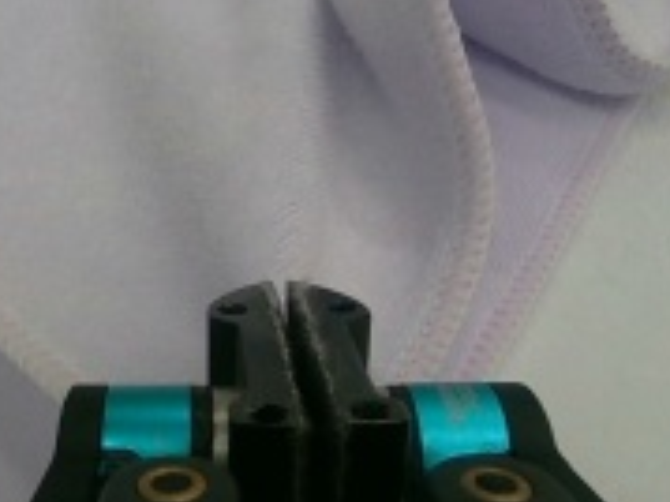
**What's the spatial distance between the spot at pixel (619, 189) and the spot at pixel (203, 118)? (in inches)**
About 3.3in.

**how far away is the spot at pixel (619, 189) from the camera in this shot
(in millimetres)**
About 176mm.

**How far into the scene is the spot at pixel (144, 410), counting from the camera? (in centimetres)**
About 8.2cm.

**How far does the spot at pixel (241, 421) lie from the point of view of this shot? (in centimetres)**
About 7.7cm.

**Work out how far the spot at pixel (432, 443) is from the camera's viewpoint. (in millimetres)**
About 82mm.

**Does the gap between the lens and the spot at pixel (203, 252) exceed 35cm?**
No.

